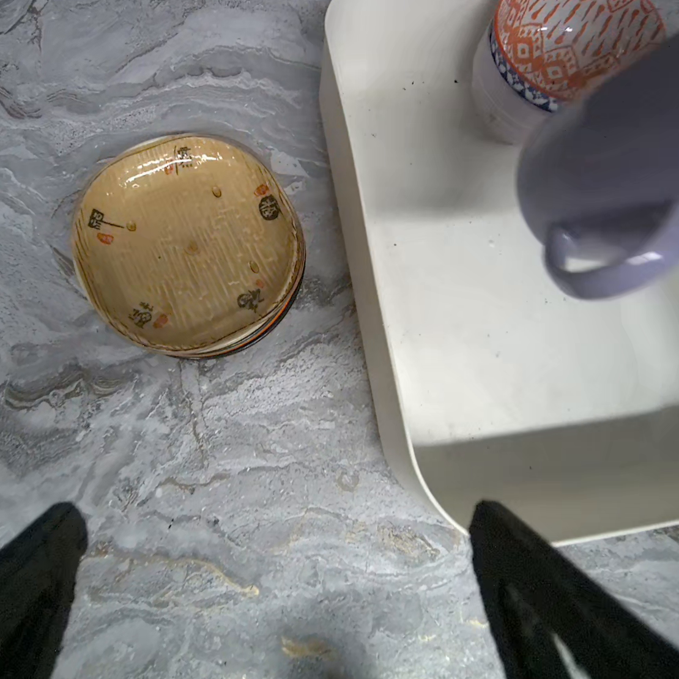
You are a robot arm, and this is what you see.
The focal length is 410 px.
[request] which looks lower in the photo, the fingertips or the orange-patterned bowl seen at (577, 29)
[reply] the fingertips
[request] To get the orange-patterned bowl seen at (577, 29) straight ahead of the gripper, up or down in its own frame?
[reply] up
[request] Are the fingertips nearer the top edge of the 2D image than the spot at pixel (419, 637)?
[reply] yes
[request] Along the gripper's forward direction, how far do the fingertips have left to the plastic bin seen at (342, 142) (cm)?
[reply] 23.6cm
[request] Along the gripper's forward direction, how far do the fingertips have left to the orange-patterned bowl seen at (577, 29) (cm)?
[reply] 32.3cm
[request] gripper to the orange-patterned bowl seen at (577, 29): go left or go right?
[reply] right
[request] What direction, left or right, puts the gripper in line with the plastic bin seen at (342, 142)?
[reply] right
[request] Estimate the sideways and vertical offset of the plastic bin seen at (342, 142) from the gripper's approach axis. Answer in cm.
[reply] right: 4.8cm, then up: 4.9cm
